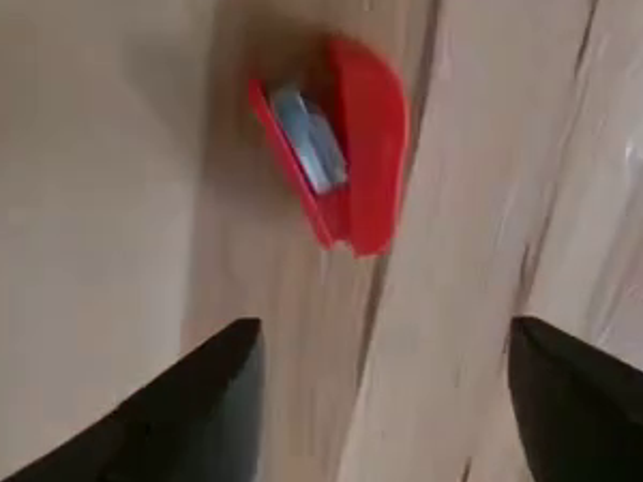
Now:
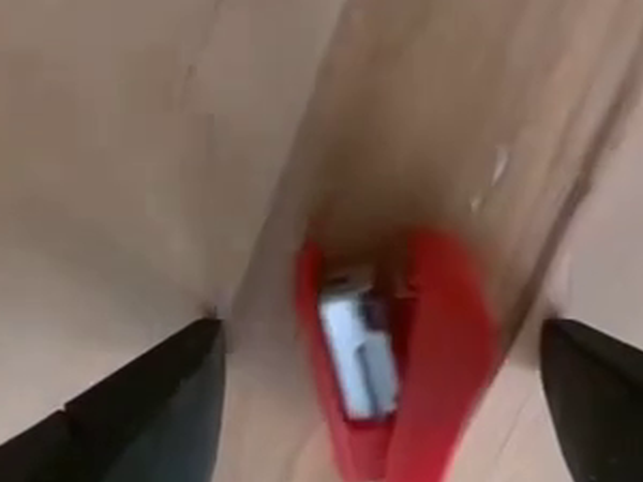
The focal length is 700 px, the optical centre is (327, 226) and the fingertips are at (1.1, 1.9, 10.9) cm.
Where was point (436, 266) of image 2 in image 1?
[350, 59]
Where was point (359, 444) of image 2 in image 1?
[327, 212]
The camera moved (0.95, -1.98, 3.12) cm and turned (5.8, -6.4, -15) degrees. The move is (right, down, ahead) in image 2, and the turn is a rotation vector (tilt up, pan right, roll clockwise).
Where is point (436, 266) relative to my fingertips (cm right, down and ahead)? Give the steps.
Same point in image 1: (350, 59)
Lens distortion: small
With the camera's turn undone = (350, 59) rotated by (-5.8, 6.4, 15) degrees = (460, 152)
Disparity in y = 152 - 266 = -114 px
Pixels from centre = 152 - 226 = -74 px
Depth = (focal length * move down - pixels from centre * move ahead) / disparity = (700 * (-1.98) - (-74) * 3.12) / (-114) = (-1386 - (-230.88)) / (-114) = -1155.12 / (-114) = 10.1 cm
Right of the camera = (x - centre x) * depth / focal length = (436 - 327) * 10.1 / 700 = 1.6 cm
Down from the camera = (y - centre y) * depth / focal length = (266 - 226) * 10.1 / 700 = 0.6 cm
Offset = (right, down, depth) - fingertips = (1.6, 0.6, 10.1) - (1.1, 1.9, 10.9) = (0.5, -1.3, -0.8) cm
Would the fingertips close on that exact spot? maybe
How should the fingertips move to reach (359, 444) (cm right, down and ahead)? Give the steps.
Same point in image 1: (327, 212)
Lens distortion: small
With the camera's turn undone = (327, 212) rotated by (-5.8, 6.4, 15) degrees = (399, 293)
Disparity in y = 293 - 444 = -151 px
Pixels from centre = 293 - 226 = 67 px
Depth = (focal length * move down - pixels from centre * move ahead) / disparity = (700 * (-1.98) - 67 * 3.12) / (-151) = (-1386 - 209.04) / (-151) = -1595.04 / (-151) = 10.6 cm
Right of the camera = (x - centre x) * depth / focal length = (359 - 327) * 10.6 / 700 = 0.5 cm
Down from the camera = (y - centre y) * depth / focal length = (444 - 226) * 10.6 / 700 = 3.3 cm
Offset = (right, down, depth) - fingertips = (0.5, 3.3, 10.6) - (1.1, 1.9, 10.9) = (-0.6, 1.4, -0.3) cm
Would the fingertips close on that exact spot? maybe
